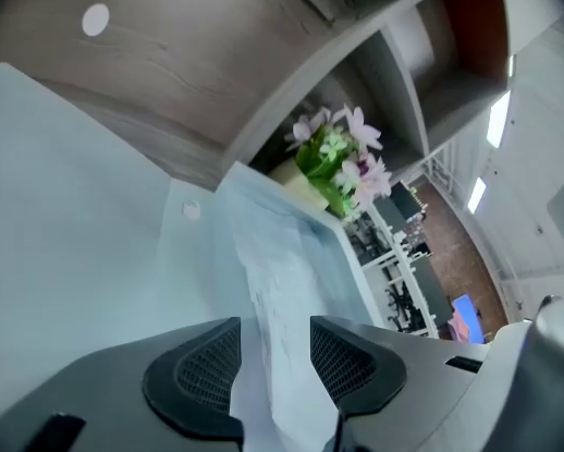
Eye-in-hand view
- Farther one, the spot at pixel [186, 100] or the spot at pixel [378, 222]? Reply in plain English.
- The spot at pixel [378, 222] is the farther one.
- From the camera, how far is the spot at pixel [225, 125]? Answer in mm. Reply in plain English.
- 264 mm or so.
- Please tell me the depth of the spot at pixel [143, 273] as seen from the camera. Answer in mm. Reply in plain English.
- It's about 103 mm away.
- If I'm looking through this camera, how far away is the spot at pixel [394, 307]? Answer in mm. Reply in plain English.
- About 3097 mm from the camera.
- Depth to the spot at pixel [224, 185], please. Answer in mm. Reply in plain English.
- Somewhere near 199 mm.
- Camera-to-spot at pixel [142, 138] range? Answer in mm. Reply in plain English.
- Around 168 mm.
